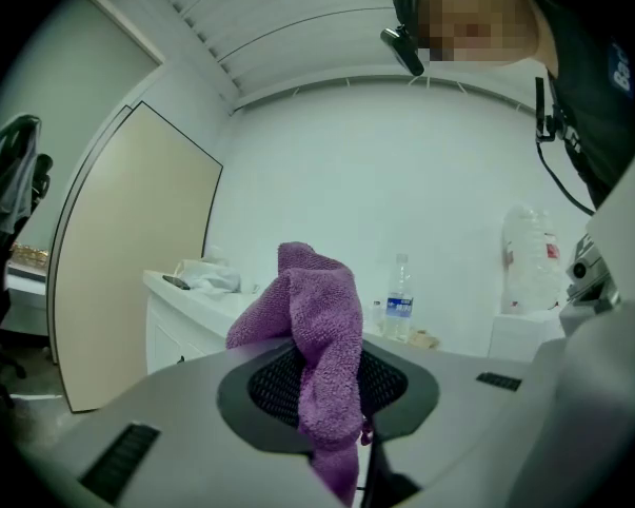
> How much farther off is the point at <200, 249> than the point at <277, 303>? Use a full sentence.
How much farther the point at <200, 249> is than the point at <277, 303> from the camera: 99.8 cm.
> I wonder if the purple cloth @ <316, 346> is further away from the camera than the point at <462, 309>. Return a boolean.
false
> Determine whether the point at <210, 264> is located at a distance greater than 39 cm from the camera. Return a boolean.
true
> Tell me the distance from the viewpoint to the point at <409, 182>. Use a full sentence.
The point at <409, 182> is at a depth of 75.1 cm.
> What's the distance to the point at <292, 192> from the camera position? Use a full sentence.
The estimated depth of the point at <292, 192> from the camera is 96.3 cm.
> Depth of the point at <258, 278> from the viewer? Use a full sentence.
The point at <258, 278> appears at a camera distance of 89.0 cm.
